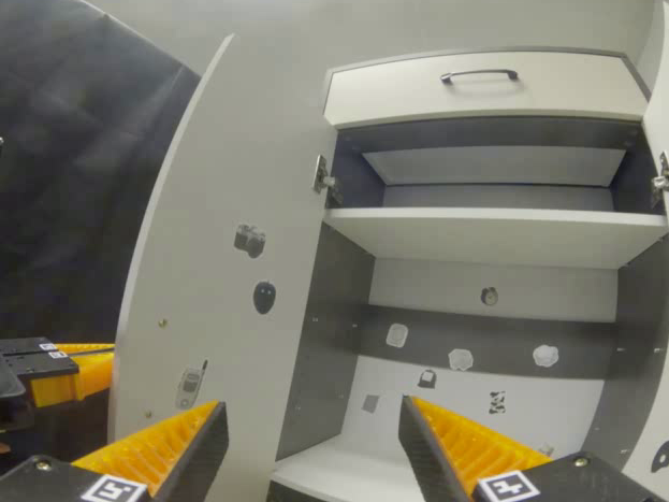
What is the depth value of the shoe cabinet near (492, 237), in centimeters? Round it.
It's 46 centimeters away.
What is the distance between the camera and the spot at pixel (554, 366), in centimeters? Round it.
Somewhere near 54 centimeters.
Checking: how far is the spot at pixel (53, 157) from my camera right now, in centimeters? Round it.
51 centimeters.
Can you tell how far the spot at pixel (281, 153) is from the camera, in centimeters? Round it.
41 centimeters, roughly.
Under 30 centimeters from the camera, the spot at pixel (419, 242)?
No
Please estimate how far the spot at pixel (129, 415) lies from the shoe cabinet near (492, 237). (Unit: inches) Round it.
roughly 19 inches
